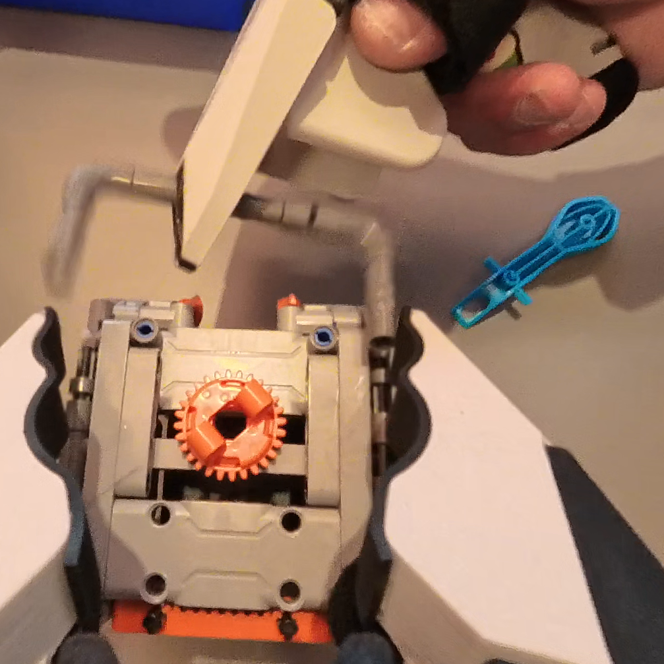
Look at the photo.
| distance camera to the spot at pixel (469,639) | 0.063 m |
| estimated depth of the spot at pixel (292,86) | 0.125 m |
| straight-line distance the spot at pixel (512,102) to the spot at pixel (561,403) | 0.146 m |
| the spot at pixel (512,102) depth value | 0.171 m |
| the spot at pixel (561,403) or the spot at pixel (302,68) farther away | the spot at pixel (561,403) |
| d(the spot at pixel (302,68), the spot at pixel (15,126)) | 0.227 m |
